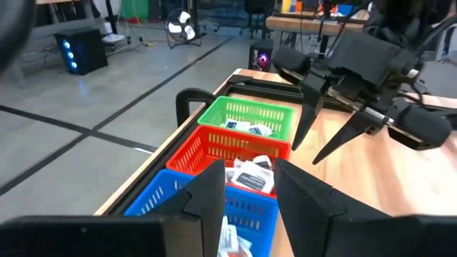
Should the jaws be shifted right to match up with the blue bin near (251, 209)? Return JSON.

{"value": true}

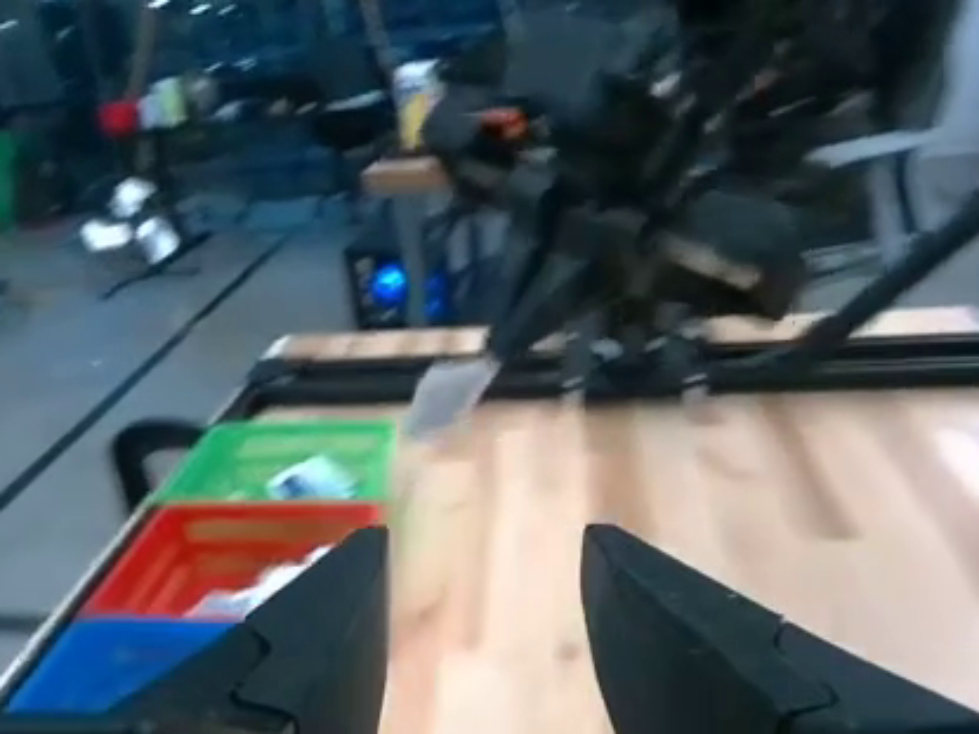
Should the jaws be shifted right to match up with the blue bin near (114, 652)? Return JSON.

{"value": false}

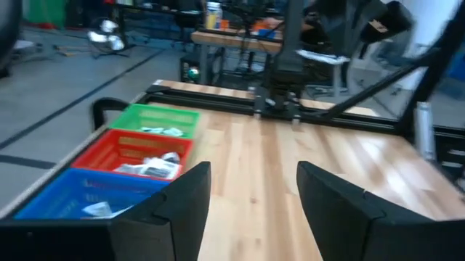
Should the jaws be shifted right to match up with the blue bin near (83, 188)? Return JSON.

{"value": false}

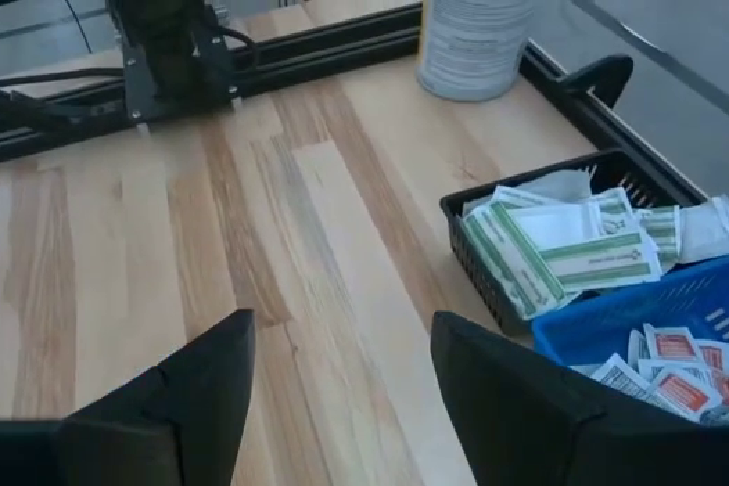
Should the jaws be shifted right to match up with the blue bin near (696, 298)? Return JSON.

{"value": true}

